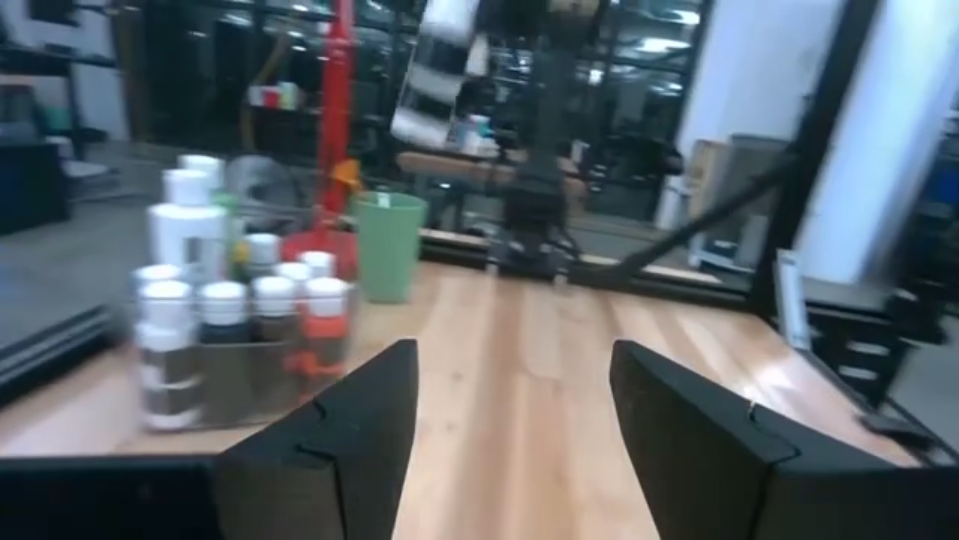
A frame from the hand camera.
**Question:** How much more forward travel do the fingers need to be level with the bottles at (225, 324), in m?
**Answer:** 0.195 meters.

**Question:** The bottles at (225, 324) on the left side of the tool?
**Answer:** Yes.

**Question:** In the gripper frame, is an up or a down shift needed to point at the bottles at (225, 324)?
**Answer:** Down.

